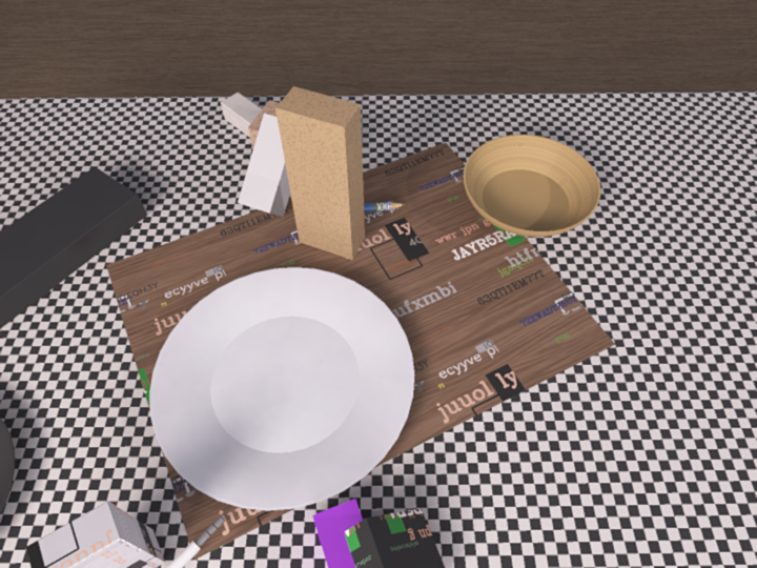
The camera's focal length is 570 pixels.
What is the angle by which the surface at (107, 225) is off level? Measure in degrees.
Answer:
89°
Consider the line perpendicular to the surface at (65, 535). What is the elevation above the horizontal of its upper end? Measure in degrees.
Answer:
90°
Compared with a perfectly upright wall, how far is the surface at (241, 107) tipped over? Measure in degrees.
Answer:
89°
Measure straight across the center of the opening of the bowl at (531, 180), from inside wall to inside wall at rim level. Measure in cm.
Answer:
16 centimeters
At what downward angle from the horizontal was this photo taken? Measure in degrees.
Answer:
56°
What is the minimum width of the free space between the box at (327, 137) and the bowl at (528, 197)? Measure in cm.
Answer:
13 centimeters
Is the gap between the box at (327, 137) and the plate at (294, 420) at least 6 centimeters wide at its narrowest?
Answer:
no
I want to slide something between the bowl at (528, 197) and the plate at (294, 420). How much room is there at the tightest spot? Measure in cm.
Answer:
16 centimeters
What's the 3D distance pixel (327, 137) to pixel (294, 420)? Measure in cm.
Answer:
28 centimeters
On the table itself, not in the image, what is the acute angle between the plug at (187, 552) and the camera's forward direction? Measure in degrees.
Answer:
42°
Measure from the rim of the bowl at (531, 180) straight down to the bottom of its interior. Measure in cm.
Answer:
4 centimeters
